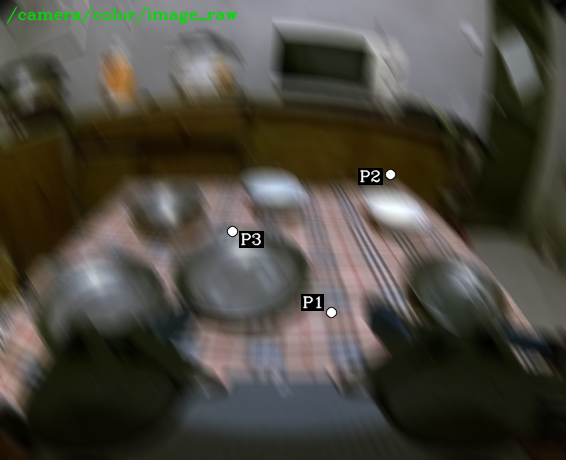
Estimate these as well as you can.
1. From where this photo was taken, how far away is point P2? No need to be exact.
90 cm.
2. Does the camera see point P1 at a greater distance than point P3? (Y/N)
N.
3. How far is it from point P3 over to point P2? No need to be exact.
68 cm.
